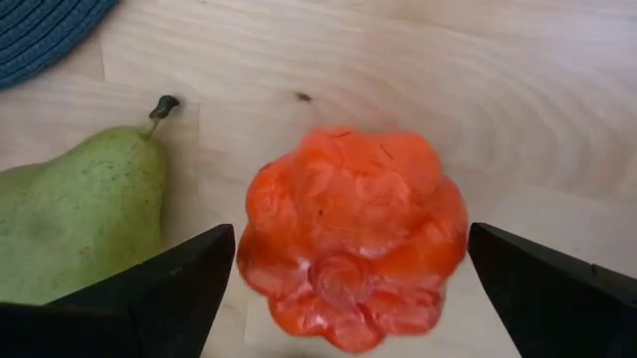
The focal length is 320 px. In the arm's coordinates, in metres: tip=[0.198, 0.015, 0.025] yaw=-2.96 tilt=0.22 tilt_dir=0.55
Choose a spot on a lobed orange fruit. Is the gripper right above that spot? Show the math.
Lobed orange fruit: at (350, 237)
Going straight down, the gripper lands at: (350, 235)
Gap right in the picture: about 0.002 m
Gap up in the picture: about 0.011 m
Picture right, in the arm's axes = (cos(yaw), sin(yaw)) = (cos(-2.96), sin(-2.96)) = (-0.984, -0.181)
Picture up, in the arm's axes = (-sin(yaw), cos(yaw)) = (0.181, -0.984)
Move = gap right * picture right + gap up * picture up = 0.002 * (-0.984, -0.181) + 0.011 * (0.181, -0.984) = (0.000, -0.011) m
Goal = tip + move = (0.198, 0.015) + (0.000, -0.011) = (0.198, 0.004) m
Length of the move = sqrt(0.000^2 + (-0.011)^2) = 0.011 m
Lined up (within 0.02 m)? 0.011 < 0.02, so yes
